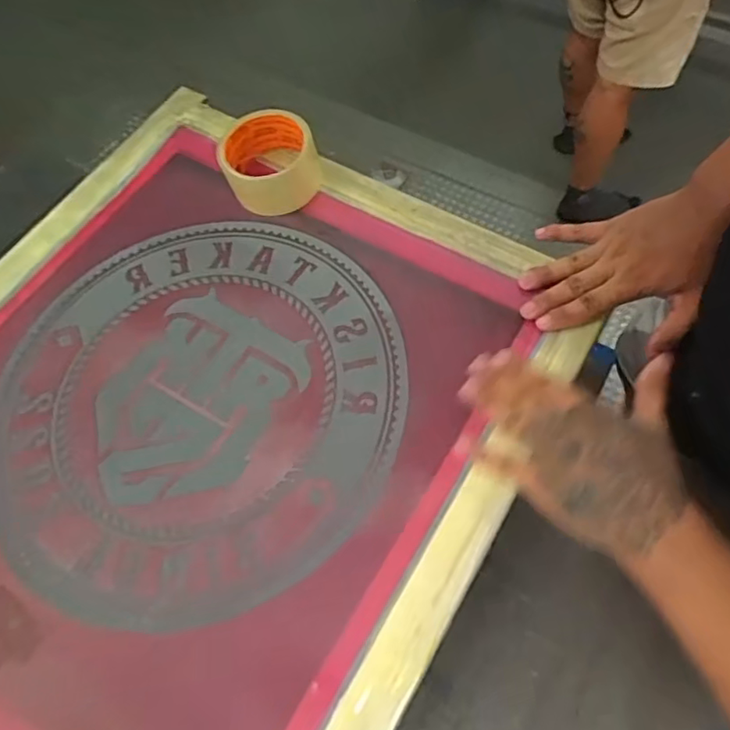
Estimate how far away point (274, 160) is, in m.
0.56
